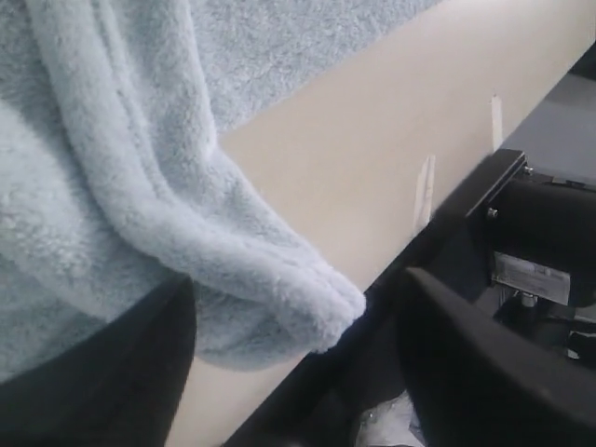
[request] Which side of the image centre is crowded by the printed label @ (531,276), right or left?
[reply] right
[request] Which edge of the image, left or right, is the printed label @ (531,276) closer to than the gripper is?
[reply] right
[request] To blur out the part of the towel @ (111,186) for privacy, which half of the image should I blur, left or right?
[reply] left
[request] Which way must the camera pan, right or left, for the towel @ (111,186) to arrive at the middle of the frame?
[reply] left
